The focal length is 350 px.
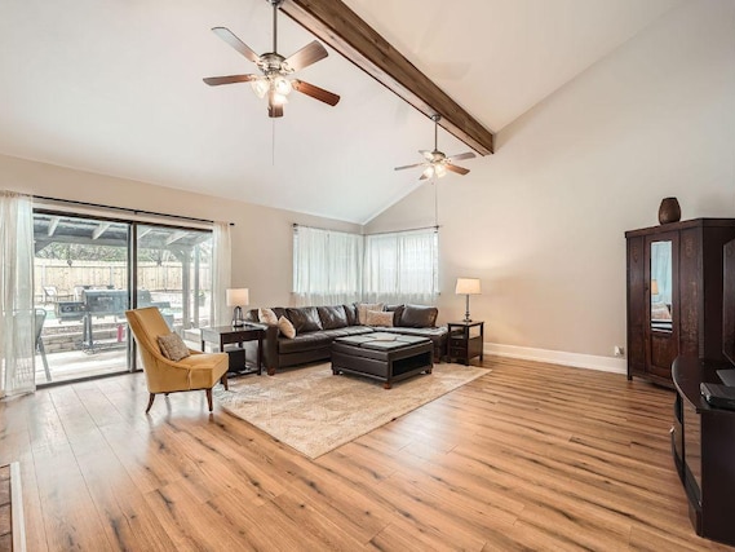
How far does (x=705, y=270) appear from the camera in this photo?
3.56 metres

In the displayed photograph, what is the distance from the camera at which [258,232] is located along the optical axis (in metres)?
6.14

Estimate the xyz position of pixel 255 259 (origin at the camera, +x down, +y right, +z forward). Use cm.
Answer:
(-29, -197, 608)

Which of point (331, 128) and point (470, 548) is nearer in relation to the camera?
point (470, 548)

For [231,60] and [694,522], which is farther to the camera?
[231,60]

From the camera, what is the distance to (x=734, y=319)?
97.8 inches

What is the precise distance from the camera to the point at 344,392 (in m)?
3.94

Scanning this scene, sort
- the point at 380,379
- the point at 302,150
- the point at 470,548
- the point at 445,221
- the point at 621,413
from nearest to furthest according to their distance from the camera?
1. the point at 470,548
2. the point at 621,413
3. the point at 380,379
4. the point at 302,150
5. the point at 445,221

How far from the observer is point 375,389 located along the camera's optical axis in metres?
4.04

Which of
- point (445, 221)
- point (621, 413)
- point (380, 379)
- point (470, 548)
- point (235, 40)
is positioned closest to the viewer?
point (470, 548)

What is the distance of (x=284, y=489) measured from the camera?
214 centimetres

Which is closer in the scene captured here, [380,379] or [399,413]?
[399,413]

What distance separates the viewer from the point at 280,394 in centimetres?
387

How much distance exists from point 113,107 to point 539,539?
498cm

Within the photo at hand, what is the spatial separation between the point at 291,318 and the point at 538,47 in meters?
5.01

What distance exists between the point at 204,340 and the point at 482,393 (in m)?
3.72

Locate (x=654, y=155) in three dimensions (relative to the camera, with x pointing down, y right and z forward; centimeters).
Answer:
(-156, 373, 452)

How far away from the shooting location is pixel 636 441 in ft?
8.99

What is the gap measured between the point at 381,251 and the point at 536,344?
11.6ft

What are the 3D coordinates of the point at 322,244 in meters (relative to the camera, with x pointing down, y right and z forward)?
(-0.63, -0.93, 7.11)

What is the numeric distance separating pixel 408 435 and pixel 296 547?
1.40 metres

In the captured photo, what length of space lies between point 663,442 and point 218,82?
4410mm

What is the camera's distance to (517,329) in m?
5.70
